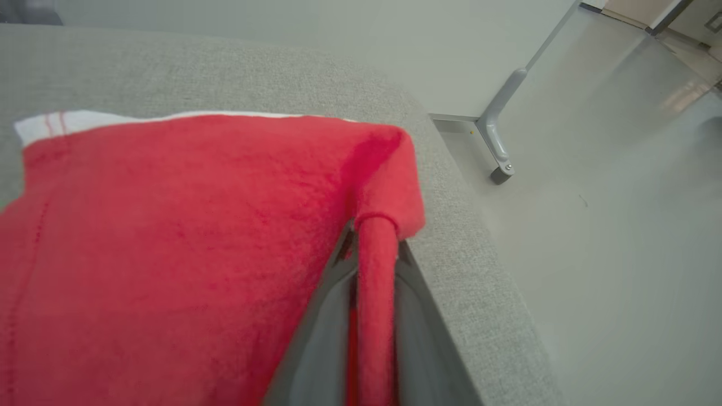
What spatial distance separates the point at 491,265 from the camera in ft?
0.585

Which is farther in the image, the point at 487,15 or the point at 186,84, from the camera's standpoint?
the point at 487,15

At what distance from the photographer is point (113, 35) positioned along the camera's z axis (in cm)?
20.1

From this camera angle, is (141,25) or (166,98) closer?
(166,98)

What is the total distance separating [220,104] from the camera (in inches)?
7.29

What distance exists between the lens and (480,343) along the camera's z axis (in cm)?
14.6

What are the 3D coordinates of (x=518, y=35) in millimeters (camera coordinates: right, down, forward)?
(362, -382, 627)

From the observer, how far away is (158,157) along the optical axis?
0.408ft

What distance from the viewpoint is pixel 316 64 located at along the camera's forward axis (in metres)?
0.252

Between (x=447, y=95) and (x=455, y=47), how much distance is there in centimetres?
12.6

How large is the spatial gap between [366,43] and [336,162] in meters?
0.529

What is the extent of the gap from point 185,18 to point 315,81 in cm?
39.8

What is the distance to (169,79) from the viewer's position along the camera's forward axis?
0.186 meters

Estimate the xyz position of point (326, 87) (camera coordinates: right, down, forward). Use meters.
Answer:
(-0.029, -0.096, 0.234)

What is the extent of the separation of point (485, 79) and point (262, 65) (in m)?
0.667

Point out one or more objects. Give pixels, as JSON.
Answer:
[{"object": "grey metal leg", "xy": [496, 142]}, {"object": "garment", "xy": [168, 254]}]

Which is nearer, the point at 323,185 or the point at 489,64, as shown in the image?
the point at 323,185

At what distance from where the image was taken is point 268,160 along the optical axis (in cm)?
13.7
